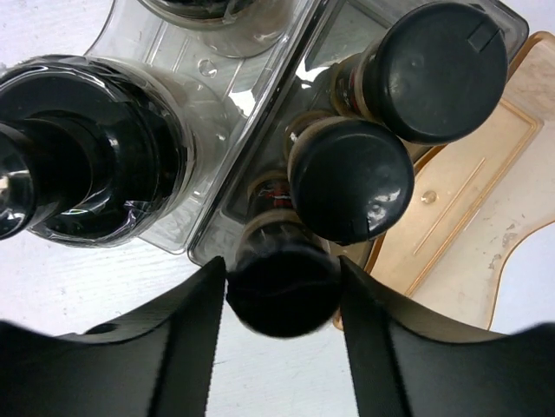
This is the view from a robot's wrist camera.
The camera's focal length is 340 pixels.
Q: Which lies at the greater depth: point (114, 38) or point (75, 206)? Answer in a sentence.
A: Comparing point (114, 38) with point (75, 206), the object at greater depth is point (114, 38).
Q: How far from the camera would you say point (214, 275) is, in centimetres? Answer in a sentence.
A: Point (214, 275) sits 12.9 centimetres from the camera.
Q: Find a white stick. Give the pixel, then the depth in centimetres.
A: I don't see any white stick in this image.
Q: Which one is deeper in the image, the dark-capped jar at (282, 301) or point (156, 41)? Answer in a sentence.
A: Between point (156, 41) and the dark-capped jar at (282, 301), the more distant from the lens is point (156, 41).
